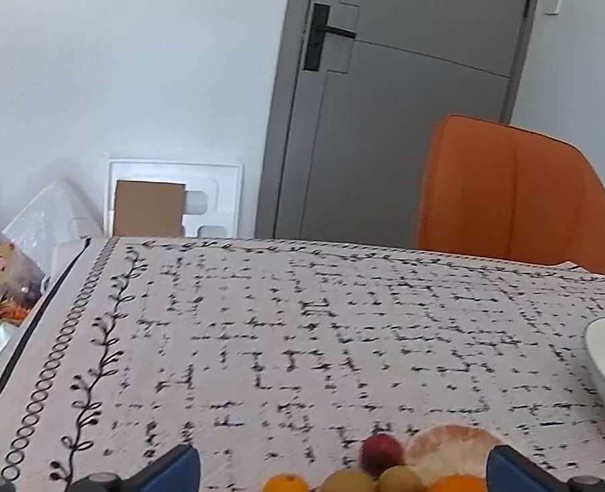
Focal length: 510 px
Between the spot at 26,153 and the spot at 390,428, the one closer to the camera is the spot at 390,428.
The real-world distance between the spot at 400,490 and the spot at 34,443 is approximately 0.20 m.
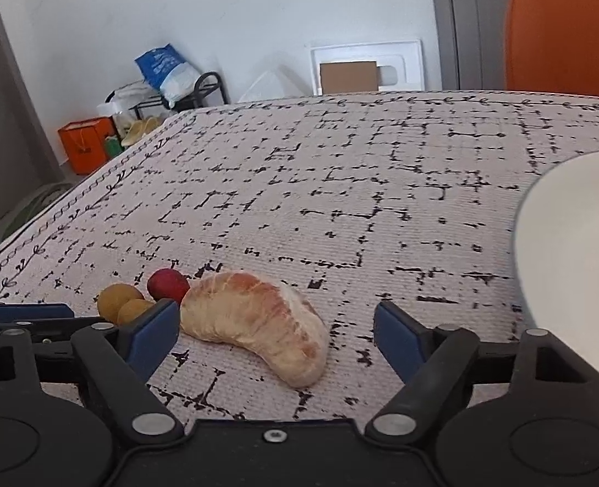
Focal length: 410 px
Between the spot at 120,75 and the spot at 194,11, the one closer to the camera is the spot at 194,11.
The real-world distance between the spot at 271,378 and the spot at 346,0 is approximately 1.61 m.
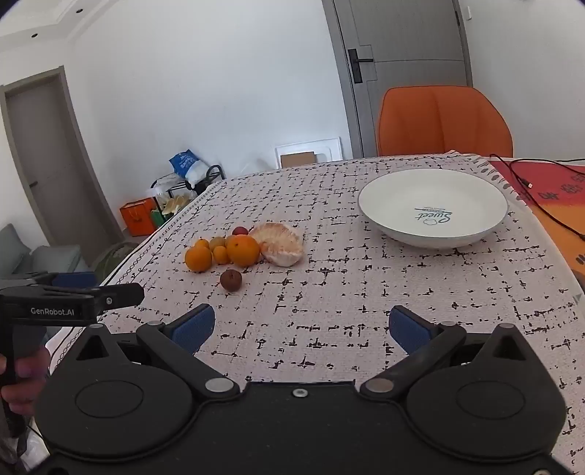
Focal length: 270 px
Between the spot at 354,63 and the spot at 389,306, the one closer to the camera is the spot at 389,306.
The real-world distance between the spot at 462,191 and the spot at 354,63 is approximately 1.50 m.
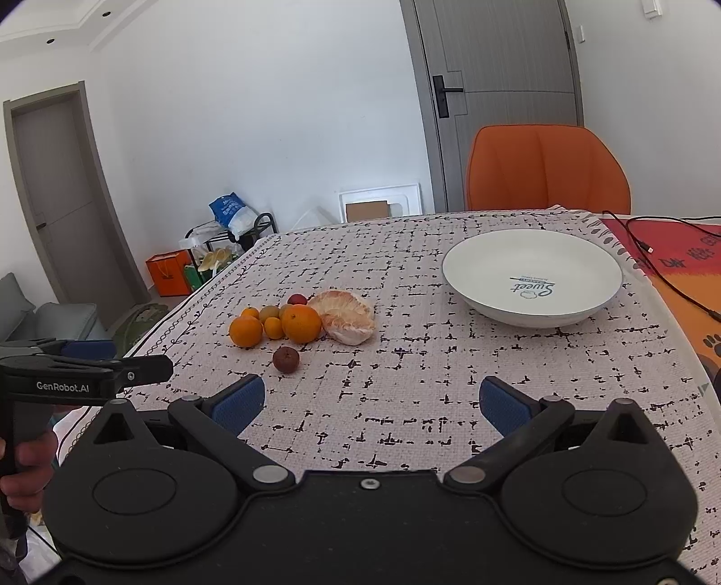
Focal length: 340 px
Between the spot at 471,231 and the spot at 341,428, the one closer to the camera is the spot at 341,428.
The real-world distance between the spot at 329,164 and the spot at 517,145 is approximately 1.27 m.
